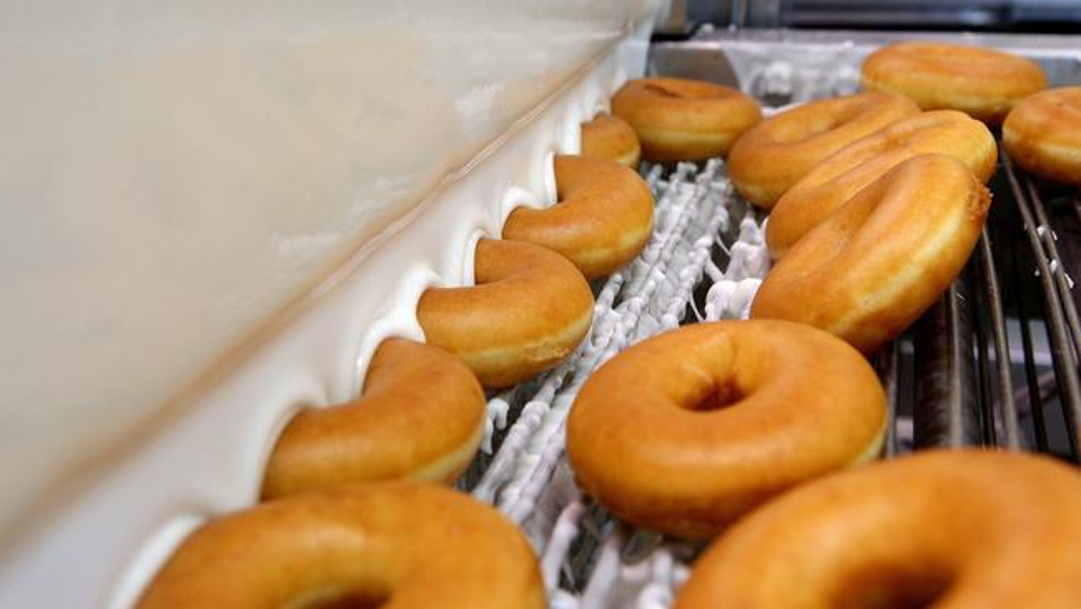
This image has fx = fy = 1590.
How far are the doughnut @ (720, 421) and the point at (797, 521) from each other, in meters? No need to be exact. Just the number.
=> 0.05
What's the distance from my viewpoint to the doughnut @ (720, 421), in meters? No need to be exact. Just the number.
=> 0.43
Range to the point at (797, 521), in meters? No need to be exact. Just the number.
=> 0.39
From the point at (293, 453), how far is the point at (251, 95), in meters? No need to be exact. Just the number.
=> 0.10
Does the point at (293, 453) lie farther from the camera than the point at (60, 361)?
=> Yep.
